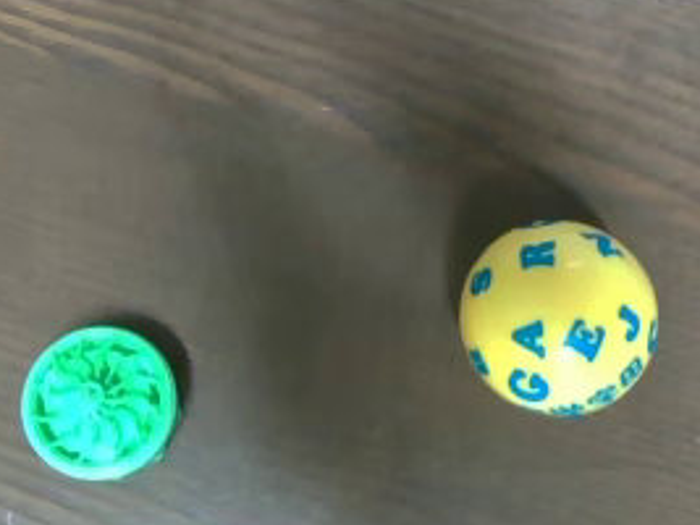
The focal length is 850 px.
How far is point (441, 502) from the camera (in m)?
0.307
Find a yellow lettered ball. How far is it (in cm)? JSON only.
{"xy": [559, 318], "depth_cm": 26.1}
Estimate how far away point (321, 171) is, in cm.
33.7
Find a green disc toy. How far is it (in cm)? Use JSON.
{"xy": [98, 400], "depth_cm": 28.6}
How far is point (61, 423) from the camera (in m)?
0.284
